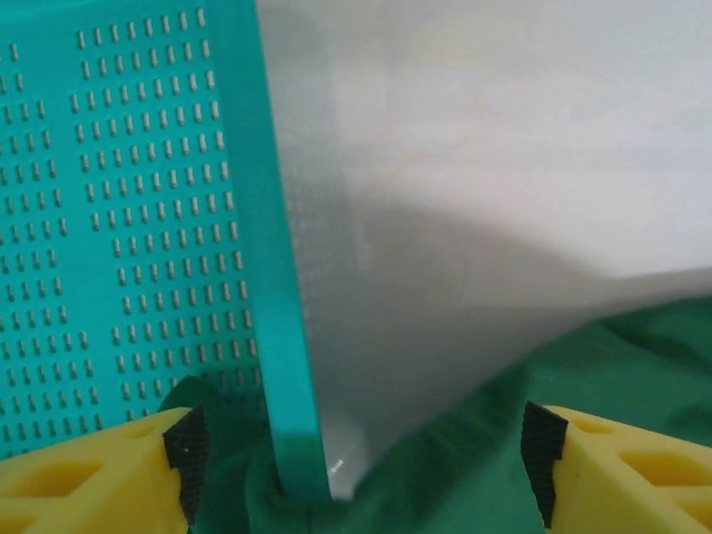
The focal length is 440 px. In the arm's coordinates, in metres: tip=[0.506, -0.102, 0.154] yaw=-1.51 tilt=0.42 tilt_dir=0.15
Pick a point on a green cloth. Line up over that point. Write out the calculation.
Green cloth: pixel (636, 367)
Going straight down, the gripper lands at: (374, 326)
Offset right in the image ≈ 0.115 m
Offset up in the image ≈ -0.015 m
Image right, in the arm's axes = (cos(yaw), sin(yaw)) = (cos(-1.51), sin(-1.51)) = (0.061, -0.998)
Image up, in the arm's axes = (-sin(yaw), cos(yaw)) = (0.998, 0.061)
Move = offset right × image right + offset up × image up = 0.115 × (0.061, -0.998) + (-0.015) × (0.998, 0.061) = (-0.008, -0.116) m
Goal = tip + move = (0.506, -0.102) + (-0.008, -0.116) = (0.498, -0.218) m
Distance to move = √((-0.008)² + (-0.116)²) = 0.116 m
Lined up to begin with (within 0.02 m)? 0.116 ≥ 0.02, so no
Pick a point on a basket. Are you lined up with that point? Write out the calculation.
Basket: pixel (149, 273)
Going straight down, the gripper lands at: (374, 326)
Offset right in the image ≈ -0.117 m
Offset up in the image ≈ 0.029 m
Image right, in the arm's axes = (cos(yaw), sin(yaw)) = (cos(-1.51), sin(-1.51)) = (0.061, -0.998)
Image up, in the arm's axes = (-sin(yaw), cos(yaw)) = (0.998, 0.061)
Move = offset right × image right + offset up × image up = -0.117 × (0.061, -0.998) + 0.029 × (0.998, 0.061) = (0.022, 0.119) m
Goal = tip + move = (0.506, -0.102) + (0.022, 0.119) = (0.528, 0.017) m
Distance to move = √(0.022² + 0.119²) = 0.121 m
Lined up (within 0.02 m)? 0.121 ≥ 0.02, so no
